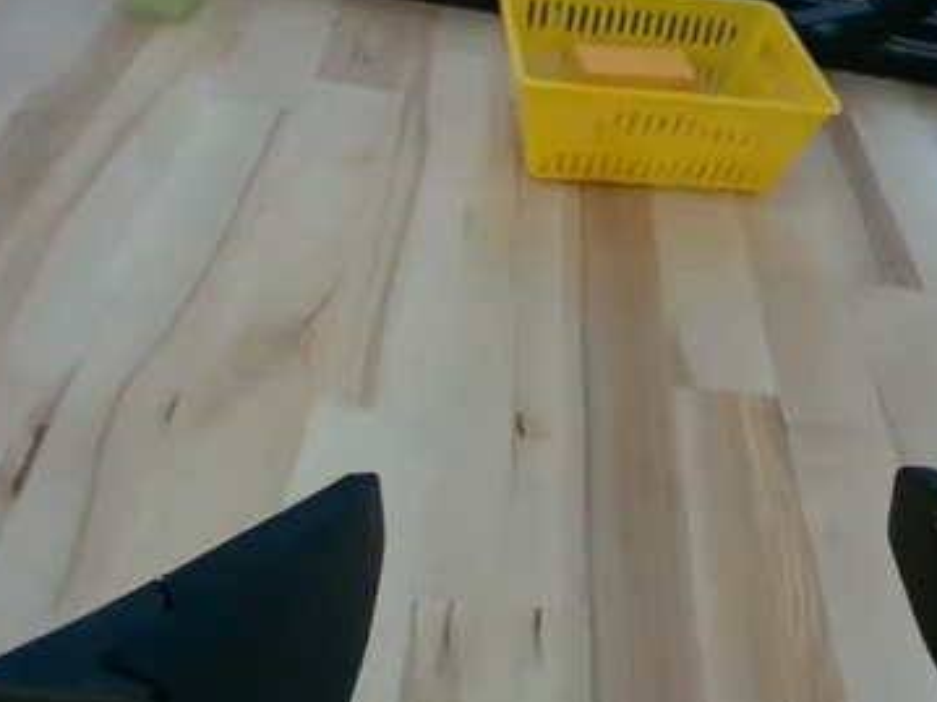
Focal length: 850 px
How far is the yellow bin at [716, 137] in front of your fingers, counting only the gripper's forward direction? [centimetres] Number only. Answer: 31.0
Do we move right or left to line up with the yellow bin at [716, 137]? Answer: right
